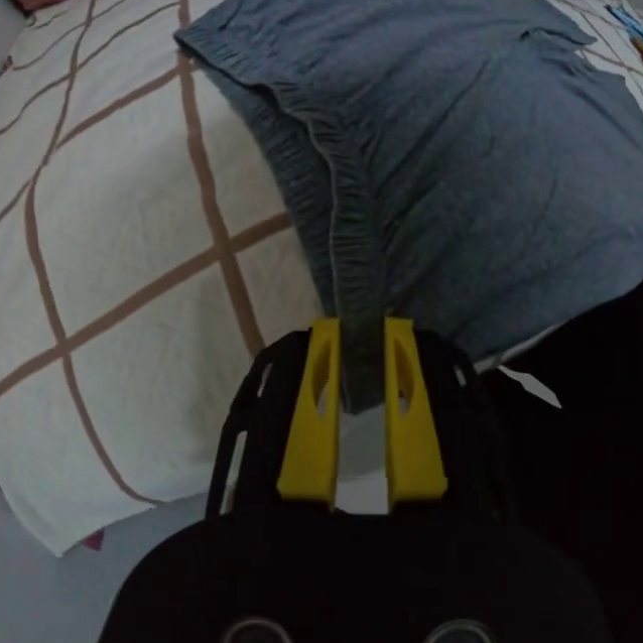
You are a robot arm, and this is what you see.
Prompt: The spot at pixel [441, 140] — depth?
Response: 22.2 cm or so.

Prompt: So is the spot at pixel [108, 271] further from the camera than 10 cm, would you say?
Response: yes

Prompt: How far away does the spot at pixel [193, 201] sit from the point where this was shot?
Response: The depth is 23.8 cm.

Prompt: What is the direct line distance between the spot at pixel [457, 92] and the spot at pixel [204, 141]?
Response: Roughly 26.4 cm in a straight line.

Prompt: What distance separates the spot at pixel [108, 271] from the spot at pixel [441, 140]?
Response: Estimated: 34.9 cm.

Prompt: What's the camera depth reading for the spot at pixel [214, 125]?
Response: It's roughly 23.5 cm from the lens.

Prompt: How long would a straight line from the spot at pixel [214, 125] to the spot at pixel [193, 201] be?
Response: About 8.3 cm, straight-line.

